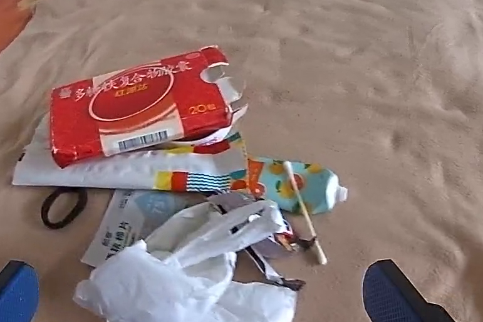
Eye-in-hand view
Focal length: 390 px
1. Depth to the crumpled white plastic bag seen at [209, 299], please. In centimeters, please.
18.0
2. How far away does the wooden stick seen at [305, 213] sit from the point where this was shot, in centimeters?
24.5
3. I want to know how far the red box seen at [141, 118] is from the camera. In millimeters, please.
281
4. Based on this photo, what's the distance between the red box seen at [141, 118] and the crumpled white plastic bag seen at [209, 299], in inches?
5.8
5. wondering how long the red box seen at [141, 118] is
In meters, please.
0.137
